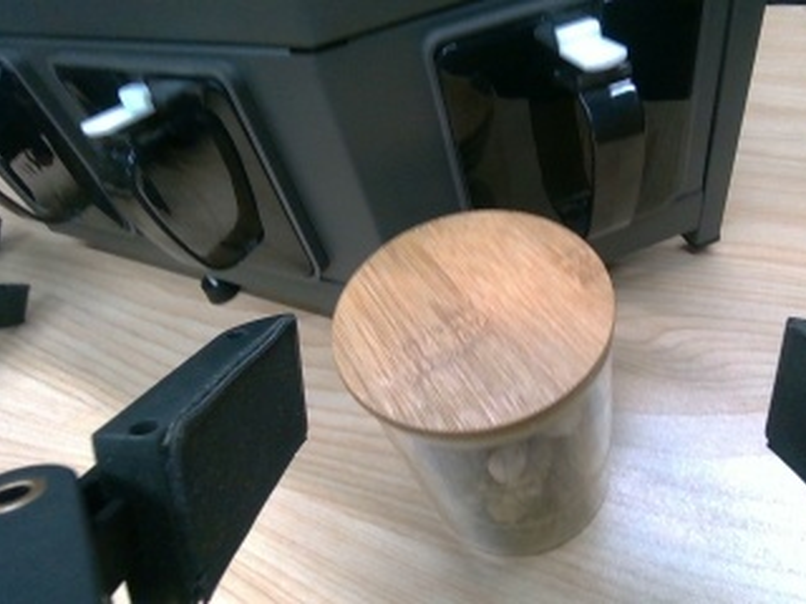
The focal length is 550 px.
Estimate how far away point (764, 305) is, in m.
0.221
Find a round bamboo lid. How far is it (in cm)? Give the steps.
Pixel: (474, 315)
Endpoints: (333, 323), (613, 323)
Size in the image = 613 − 333 = 280 px
True size ≈ 6.6 cm
Distance from the camera = focal length × true size ÷ size in the image = 550 × 6.6 ÷ 280 = 13.0 cm
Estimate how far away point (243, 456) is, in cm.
7.5
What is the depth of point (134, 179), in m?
0.165
